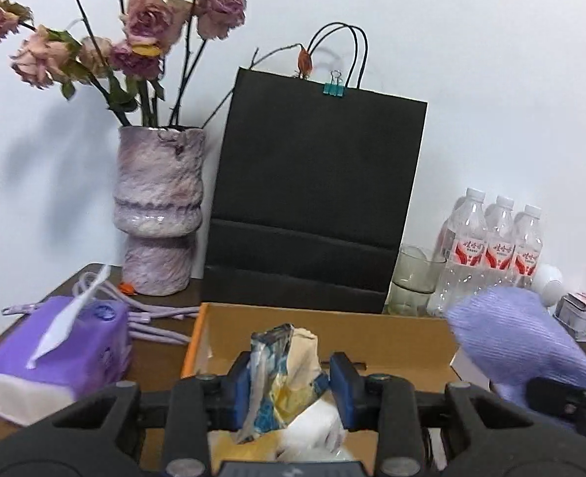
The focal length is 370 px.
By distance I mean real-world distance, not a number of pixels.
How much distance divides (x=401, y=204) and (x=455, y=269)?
0.18m

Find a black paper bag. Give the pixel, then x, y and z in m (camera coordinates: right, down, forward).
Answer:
(313, 196), at (0.026, -0.055, 0.476)

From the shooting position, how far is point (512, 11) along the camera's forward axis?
19.04 inches

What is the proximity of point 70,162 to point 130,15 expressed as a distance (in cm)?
36.4

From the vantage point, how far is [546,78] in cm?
51.7

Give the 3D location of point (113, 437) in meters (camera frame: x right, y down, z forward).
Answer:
(-0.039, 0.041, 0.063)

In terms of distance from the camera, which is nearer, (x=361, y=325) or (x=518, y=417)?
(x=518, y=417)

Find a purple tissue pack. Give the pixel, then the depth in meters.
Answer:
(57, 359), 0.234 meters

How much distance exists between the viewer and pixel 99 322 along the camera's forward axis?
0.30 m

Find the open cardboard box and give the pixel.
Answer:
[323, 329]

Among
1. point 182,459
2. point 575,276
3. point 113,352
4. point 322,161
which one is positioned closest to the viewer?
point 182,459

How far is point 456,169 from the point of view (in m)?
0.57

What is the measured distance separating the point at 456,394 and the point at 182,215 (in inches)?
17.86

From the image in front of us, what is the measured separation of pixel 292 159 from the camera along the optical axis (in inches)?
18.37

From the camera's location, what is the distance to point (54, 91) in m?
0.54

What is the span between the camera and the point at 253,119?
0.45 metres

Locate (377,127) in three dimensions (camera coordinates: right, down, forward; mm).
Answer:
(108, -145, 453)

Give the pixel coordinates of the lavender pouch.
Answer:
[520, 339]

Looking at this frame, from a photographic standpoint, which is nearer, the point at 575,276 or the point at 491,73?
the point at 491,73

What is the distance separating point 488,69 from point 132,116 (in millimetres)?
574

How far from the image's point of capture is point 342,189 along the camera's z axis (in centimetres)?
47.3
